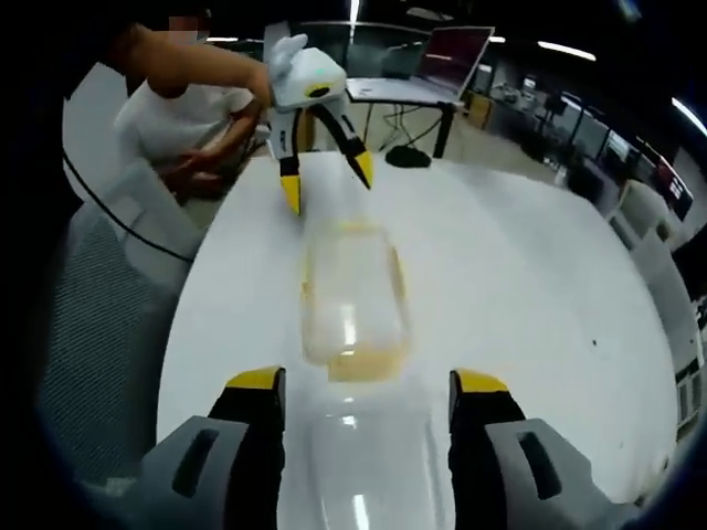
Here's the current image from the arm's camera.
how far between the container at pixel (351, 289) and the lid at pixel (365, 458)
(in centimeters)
17.3 cm

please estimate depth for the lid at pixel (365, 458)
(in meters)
0.147 m

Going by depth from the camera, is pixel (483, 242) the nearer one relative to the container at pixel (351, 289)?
no

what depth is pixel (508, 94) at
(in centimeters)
292.4 cm

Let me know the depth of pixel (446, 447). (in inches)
6.0 in

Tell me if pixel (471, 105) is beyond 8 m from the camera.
no

